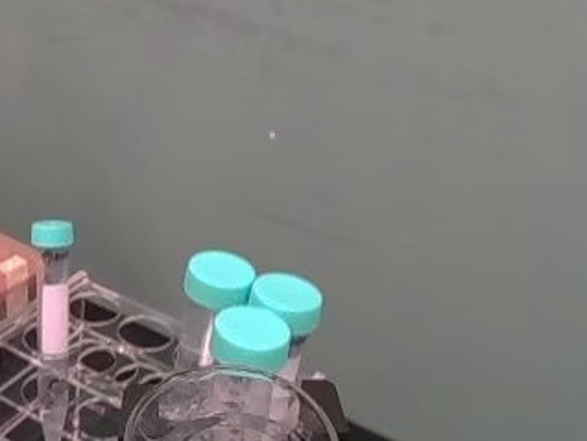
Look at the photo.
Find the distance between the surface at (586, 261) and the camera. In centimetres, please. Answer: 65.8 centimetres
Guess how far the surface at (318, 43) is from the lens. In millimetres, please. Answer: 671 millimetres
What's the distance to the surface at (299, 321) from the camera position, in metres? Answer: 0.336 metres
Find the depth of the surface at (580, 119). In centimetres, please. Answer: 61.6 centimetres
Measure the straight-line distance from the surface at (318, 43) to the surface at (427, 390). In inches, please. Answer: 14.1 inches
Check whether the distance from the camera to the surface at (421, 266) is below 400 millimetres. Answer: no
